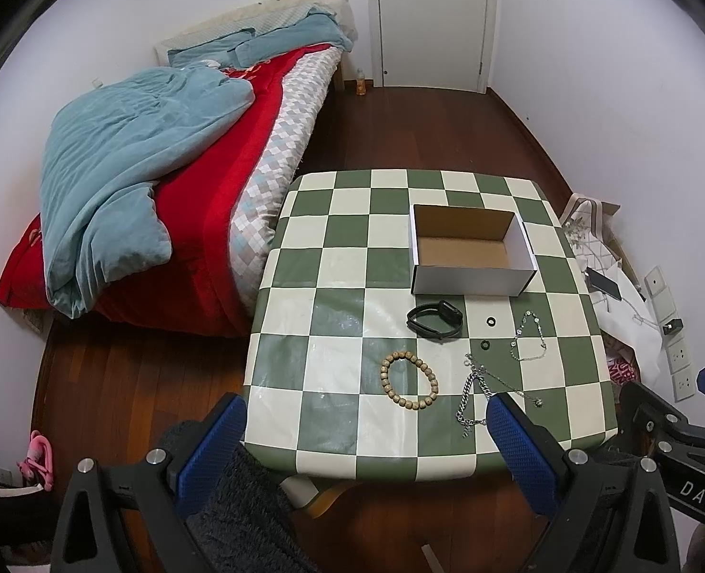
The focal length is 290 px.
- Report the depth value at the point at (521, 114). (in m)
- 1.466 meters.
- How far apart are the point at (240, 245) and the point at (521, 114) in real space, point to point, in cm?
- 195.8 centimeters.
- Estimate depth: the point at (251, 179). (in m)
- 0.599 meters.
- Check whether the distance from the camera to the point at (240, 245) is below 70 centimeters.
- Yes.
